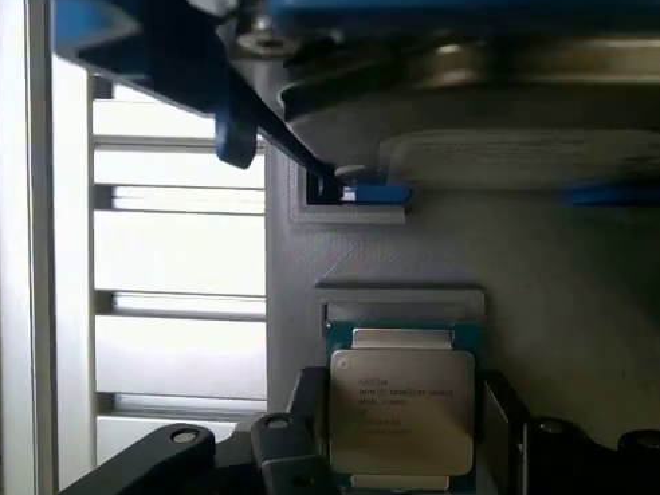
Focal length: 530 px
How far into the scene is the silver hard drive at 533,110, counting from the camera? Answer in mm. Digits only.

49

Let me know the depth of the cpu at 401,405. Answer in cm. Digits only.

13.8

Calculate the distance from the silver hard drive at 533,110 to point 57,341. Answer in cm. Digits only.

20.6

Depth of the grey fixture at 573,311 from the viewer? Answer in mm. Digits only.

180

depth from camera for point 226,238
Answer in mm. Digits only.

195

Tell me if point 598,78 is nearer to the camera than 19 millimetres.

No.

